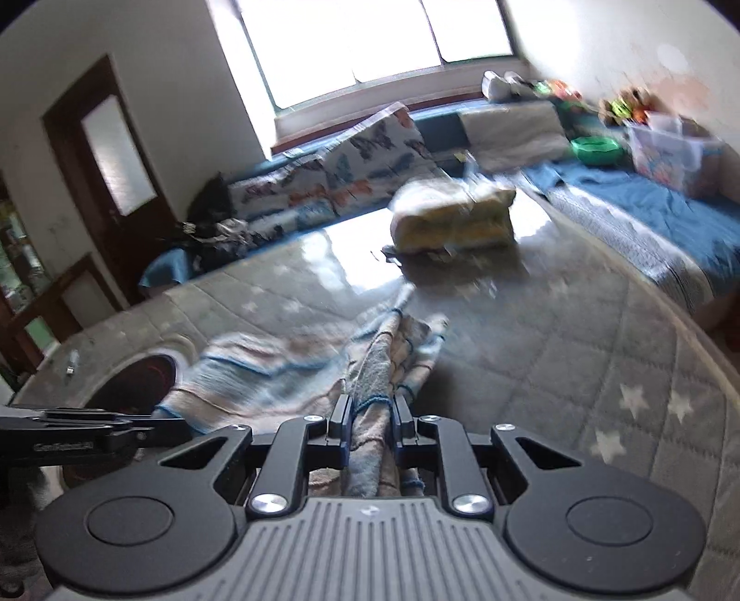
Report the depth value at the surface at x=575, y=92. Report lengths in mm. Around 1523 millimetres.
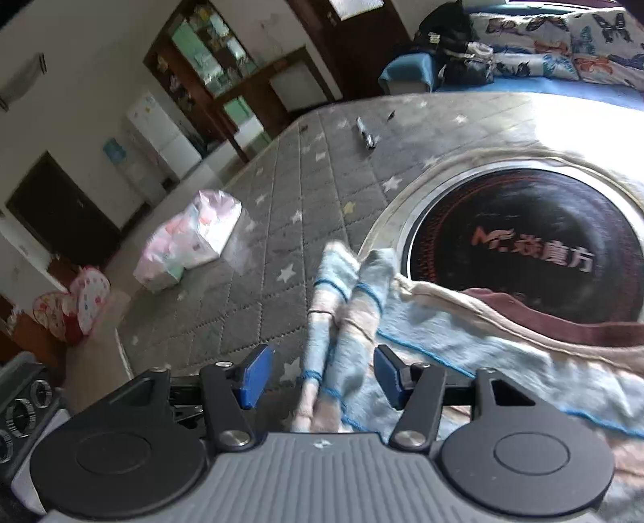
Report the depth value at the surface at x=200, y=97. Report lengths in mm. Around 3659 millimetres.
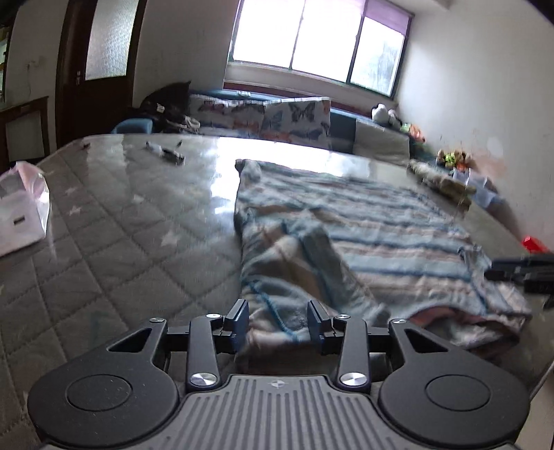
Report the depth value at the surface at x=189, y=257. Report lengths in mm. Around 225 millimetres.
